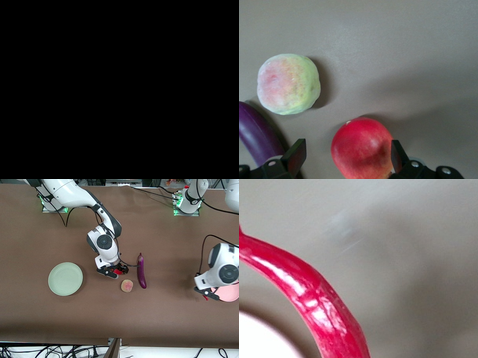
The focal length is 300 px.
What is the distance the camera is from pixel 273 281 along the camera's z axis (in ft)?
0.42

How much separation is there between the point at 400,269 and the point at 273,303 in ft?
0.41

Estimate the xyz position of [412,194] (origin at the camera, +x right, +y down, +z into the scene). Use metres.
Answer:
(0.043, -0.058, 0.245)

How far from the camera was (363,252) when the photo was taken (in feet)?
0.86

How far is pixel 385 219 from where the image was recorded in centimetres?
25.3

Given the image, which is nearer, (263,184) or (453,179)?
(453,179)

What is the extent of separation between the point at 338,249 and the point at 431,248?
78 millimetres

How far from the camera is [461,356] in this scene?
0.876 feet

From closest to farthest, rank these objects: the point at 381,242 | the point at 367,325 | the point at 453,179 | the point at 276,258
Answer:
1. the point at 276,258
2. the point at 453,179
3. the point at 381,242
4. the point at 367,325

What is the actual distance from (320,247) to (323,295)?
0.15 metres

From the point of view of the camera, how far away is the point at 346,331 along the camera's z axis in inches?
4.82

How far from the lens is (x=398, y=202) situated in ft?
0.81

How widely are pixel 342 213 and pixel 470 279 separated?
120mm

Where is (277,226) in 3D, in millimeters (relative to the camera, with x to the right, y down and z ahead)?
(-69, -36, 273)

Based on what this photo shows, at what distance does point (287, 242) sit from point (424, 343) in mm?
153

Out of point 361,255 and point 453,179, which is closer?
point 453,179

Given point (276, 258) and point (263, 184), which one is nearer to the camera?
point (276, 258)

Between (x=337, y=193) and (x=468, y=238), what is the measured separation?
0.366 feet

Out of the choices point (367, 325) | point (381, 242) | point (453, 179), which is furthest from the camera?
point (367, 325)

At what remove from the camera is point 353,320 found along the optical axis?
12.7 cm

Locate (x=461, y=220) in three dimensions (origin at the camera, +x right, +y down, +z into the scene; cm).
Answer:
(8.1, -3.8, 24.2)

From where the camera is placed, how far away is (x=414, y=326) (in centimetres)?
26.9

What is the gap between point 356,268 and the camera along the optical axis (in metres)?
0.27
